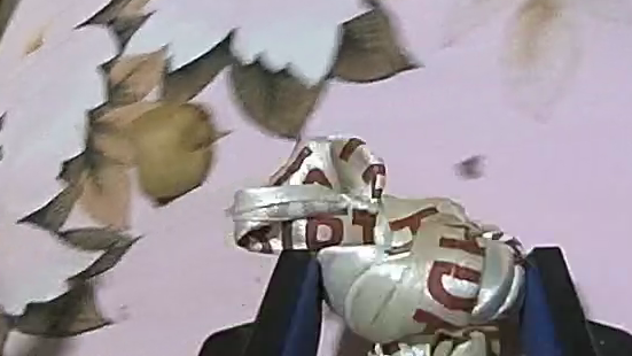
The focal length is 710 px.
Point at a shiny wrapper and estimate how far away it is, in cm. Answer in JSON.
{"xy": [422, 281], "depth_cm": 10.9}
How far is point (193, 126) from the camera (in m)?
0.205
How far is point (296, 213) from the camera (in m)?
0.119
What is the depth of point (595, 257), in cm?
13.1
